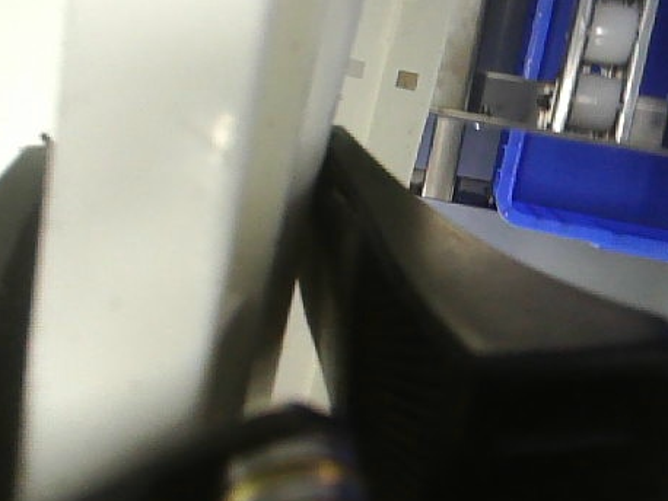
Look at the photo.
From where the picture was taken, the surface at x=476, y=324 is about 6.5 centimeters away.
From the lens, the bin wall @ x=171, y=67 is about 7.2 centimeters away.
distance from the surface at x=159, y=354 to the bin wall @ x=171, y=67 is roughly 3.0 centimeters
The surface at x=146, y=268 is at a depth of 7.7 centimeters.
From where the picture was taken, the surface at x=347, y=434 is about 7.7 centimeters away.
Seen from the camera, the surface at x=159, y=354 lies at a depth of 7.9 centimeters.
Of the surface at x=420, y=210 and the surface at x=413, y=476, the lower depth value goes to the surface at x=413, y=476.
